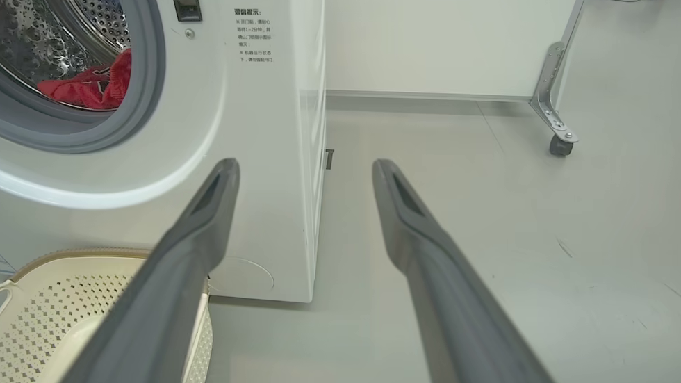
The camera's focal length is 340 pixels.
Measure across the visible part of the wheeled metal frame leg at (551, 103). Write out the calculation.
True size: about 24.9 cm
Opposite edges: (545, 58), (558, 155)
Apparent size = sqrt((558 - 545)^2 + (155 - 58)^2) = 98 px
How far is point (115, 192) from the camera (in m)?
0.430
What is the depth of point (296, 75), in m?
0.301
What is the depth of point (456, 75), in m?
0.888
